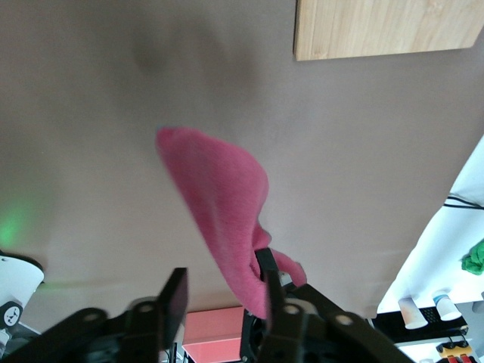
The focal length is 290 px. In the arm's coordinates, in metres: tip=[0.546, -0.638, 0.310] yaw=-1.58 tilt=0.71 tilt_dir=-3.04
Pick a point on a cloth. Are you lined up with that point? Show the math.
Cloth: at (219, 200)
Going straight down, the gripper lands at: (221, 216)
Gap right in the image ≈ 0.000 m
Gap up in the image ≈ 0.009 m
Image right, in the arm's axes = (cos(yaw), sin(yaw)) = (cos(-1.58), sin(-1.58)) = (-0.009, -1.000)
Image up, in the arm's axes = (-sin(yaw), cos(yaw)) = (1.000, -0.009)
Move = gap right * image right + gap up * image up = 0.000 * (-0.009, -1.000) + 0.009 * (1.000, -0.009) = (0.009, 0.000) m
Target = tip + move = (0.546, -0.638) + (0.009, 0.000) = (0.555, -0.638) m
Length of the move = sqrt(0.009^2 + 0.000^2) = 0.009 m
Lined up (within 0.02 m)? 0.009 < 0.02, so yes
